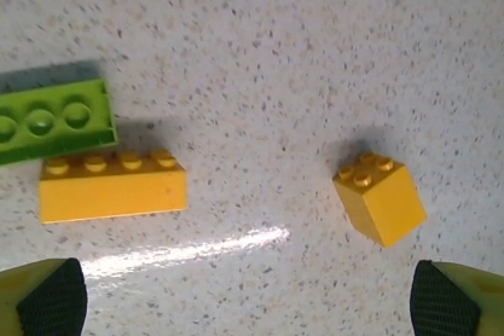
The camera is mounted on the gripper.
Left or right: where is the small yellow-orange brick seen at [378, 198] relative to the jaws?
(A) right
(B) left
A
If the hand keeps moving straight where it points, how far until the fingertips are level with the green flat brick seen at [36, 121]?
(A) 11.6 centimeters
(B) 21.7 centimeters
A
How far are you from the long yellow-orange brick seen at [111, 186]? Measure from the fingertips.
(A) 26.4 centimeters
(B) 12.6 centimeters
B
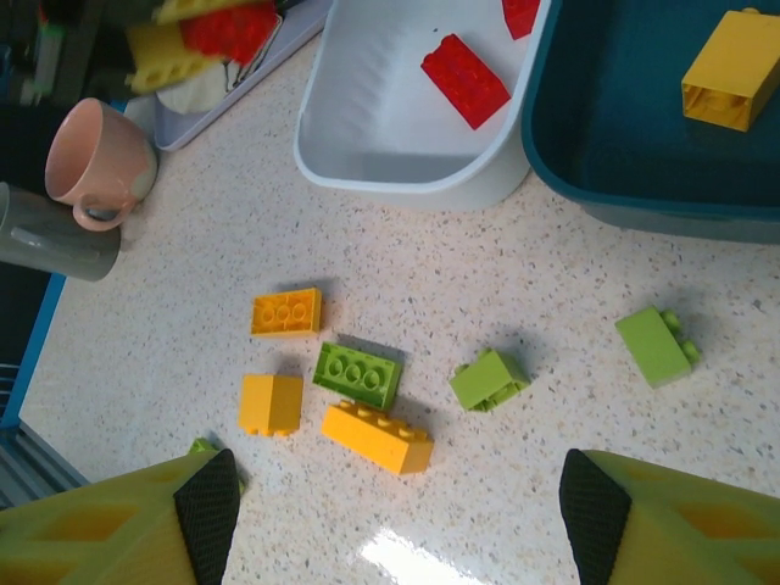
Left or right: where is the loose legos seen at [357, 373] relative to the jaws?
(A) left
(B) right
A
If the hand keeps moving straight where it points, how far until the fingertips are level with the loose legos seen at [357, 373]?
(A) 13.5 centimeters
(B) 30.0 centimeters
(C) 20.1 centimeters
C
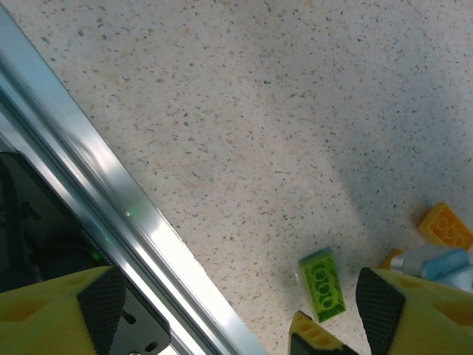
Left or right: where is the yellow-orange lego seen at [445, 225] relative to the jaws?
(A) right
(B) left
A
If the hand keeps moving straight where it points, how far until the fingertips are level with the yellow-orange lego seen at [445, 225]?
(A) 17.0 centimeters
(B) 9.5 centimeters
A
